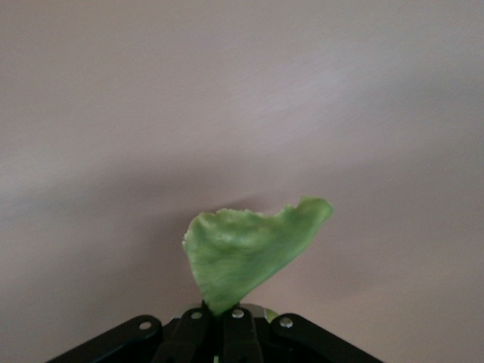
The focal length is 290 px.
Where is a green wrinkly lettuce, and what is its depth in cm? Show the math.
Location: (236, 249)
Edge pixels: (233, 210), (279, 269)
Apparent size = sqrt((279 - 233)^2 + (269 - 210)^2) = 75 px
Real size ≈ 3.4 cm
Depth = focal length * real size / apparent size = 290 * 3.4 / 75 = 13.1 cm
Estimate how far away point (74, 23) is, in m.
0.214
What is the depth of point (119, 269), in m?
0.241
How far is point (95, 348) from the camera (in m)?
0.096
